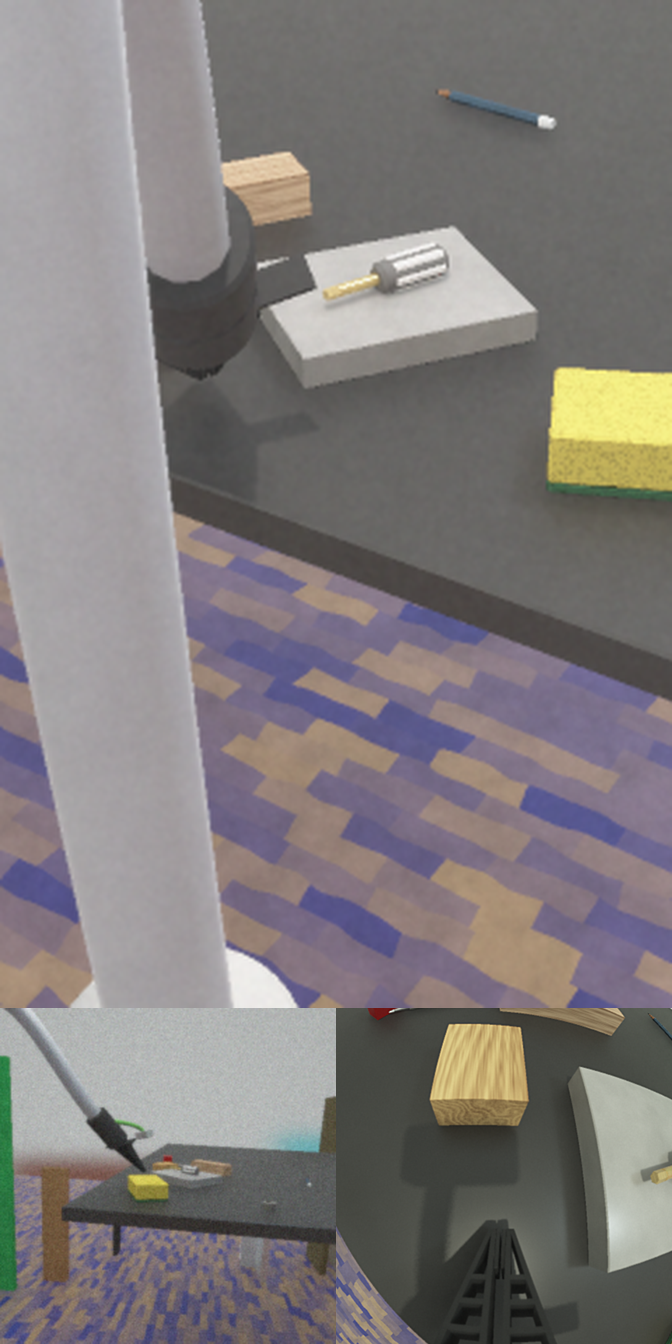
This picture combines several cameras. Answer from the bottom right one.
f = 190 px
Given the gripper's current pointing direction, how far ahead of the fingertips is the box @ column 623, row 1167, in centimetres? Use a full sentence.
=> Along the tool axis, the box @ column 623, row 1167 sits beyond the tool tip by 2.7 cm.
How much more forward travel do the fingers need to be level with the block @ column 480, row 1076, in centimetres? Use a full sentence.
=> In the gripper's forward direction, the gap from the tips to the block @ column 480, row 1076 measures 4.3 cm.
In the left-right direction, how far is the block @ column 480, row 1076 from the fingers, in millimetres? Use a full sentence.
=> Measured left/right from the fingertips, the block @ column 480, row 1076 sits 11 mm to the left.
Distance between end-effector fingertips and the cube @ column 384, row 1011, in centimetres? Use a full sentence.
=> The gap from the gripper tips to the cube @ column 384, row 1011 is around 25.5 cm.
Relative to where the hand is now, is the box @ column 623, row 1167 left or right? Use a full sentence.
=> With the gripper as reference, the box @ column 623, row 1167 sits to the right.
